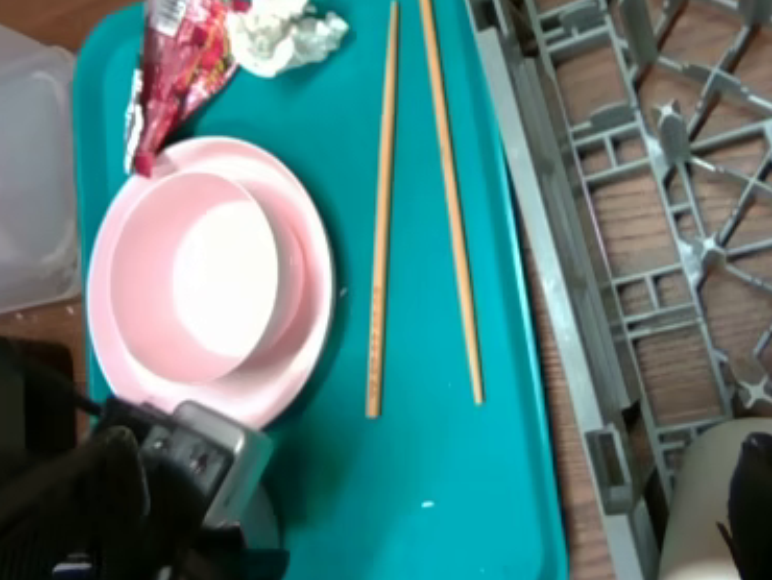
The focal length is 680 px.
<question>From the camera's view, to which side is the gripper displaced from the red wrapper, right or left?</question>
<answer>Right</answer>
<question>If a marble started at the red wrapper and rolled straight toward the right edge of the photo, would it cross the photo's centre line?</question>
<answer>Yes</answer>
